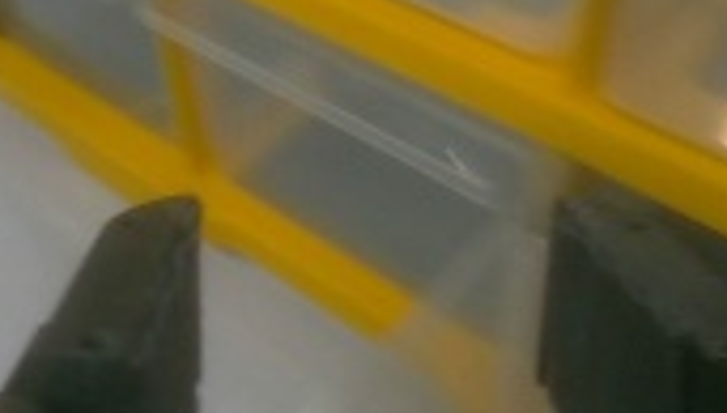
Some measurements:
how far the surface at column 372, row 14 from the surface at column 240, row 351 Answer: 12.5 cm.
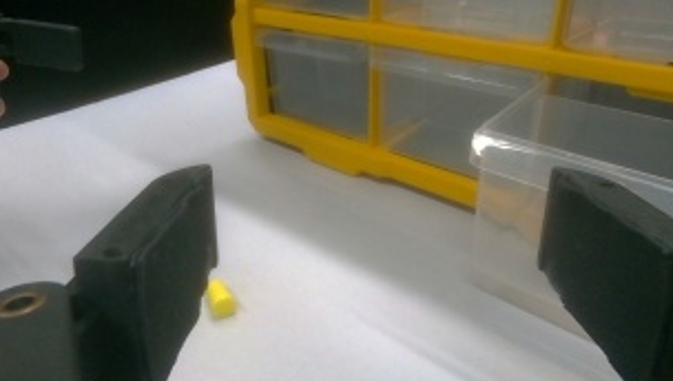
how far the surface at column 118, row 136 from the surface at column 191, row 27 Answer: 22.4 cm.
